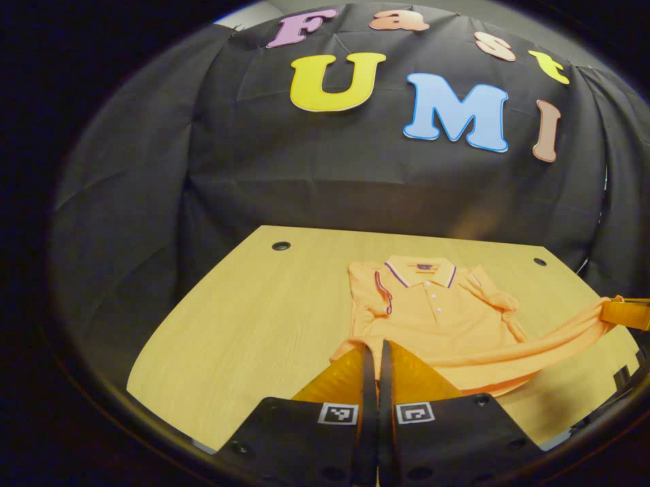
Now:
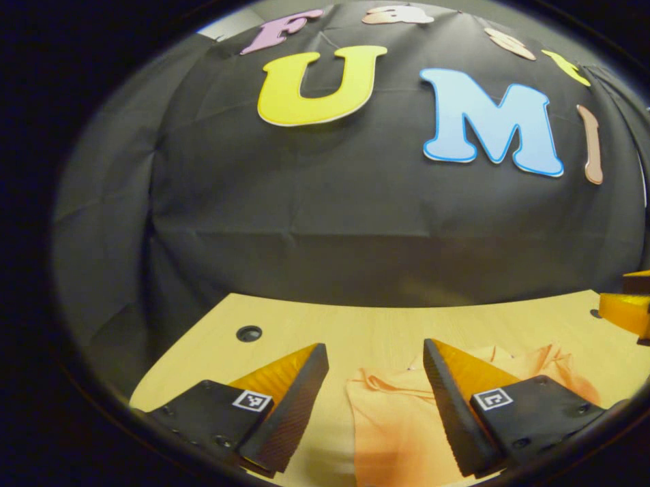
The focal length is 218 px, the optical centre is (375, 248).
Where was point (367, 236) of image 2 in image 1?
[364, 183]
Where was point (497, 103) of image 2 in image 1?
[461, 100]
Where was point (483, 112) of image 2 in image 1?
[449, 106]
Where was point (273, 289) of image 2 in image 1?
[295, 221]
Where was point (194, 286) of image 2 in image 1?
[225, 225]
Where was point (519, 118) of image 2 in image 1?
[476, 110]
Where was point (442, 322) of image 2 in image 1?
[412, 244]
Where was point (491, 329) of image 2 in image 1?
[443, 248]
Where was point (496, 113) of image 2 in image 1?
[459, 107]
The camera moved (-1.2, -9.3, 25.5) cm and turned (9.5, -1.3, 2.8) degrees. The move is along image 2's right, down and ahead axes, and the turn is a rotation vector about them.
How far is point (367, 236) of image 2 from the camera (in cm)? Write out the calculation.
Same point in image 1: (364, 183)
Lens distortion: too large to triangulate
Depth ~ 45.1 cm
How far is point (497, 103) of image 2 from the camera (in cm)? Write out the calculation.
Same point in image 1: (461, 100)
Lens distortion: too large to triangulate
Depth ~ 32.8 cm
